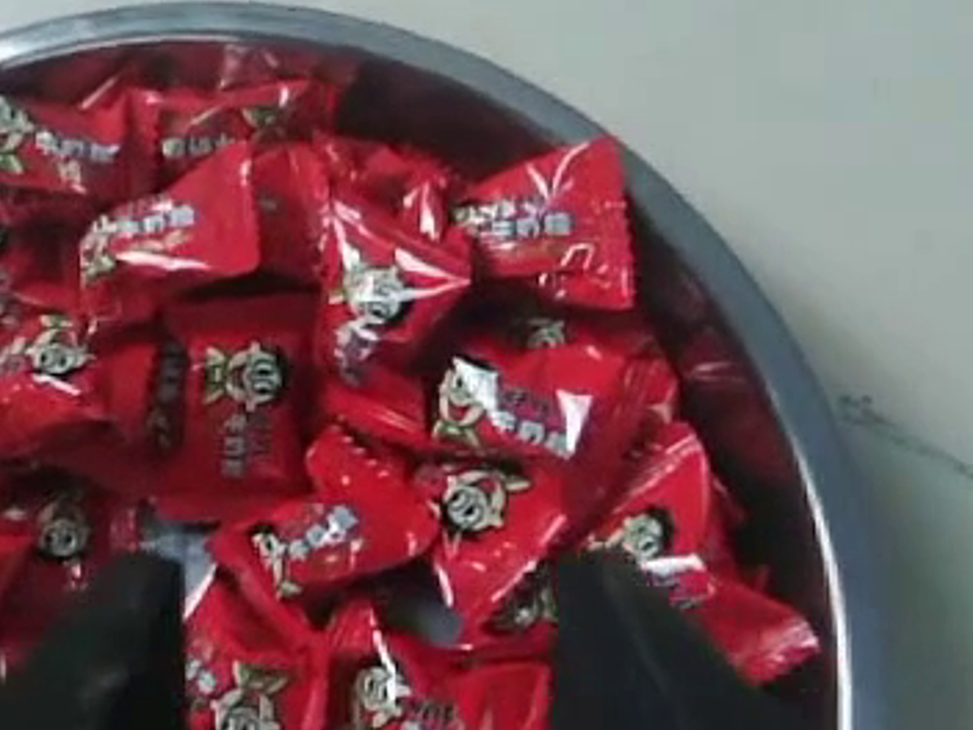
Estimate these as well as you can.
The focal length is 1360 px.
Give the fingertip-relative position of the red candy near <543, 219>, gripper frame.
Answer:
31 millimeters to the right, 0 millimeters up and 123 millimeters forward
